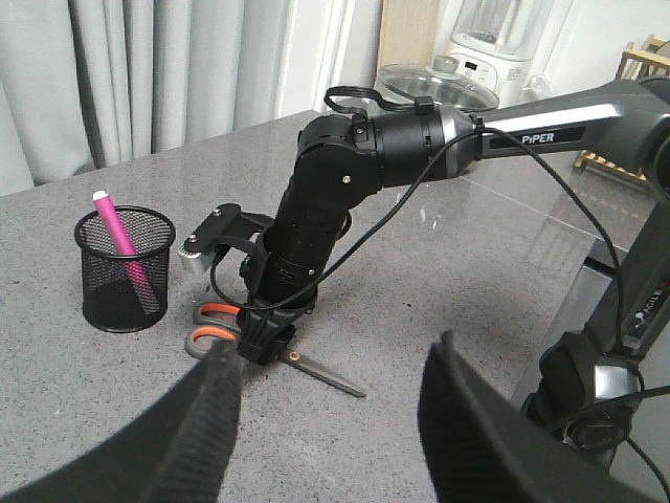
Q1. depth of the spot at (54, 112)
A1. About 69.1 cm from the camera.

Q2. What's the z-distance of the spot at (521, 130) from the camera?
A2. Somewhere near 36.2 cm.

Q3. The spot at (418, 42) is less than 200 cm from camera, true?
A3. Yes

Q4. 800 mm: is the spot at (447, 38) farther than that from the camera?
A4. Yes

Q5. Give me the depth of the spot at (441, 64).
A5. 96.3 cm, roughly.

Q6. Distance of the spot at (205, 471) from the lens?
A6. It's roughly 8.4 cm from the lens.

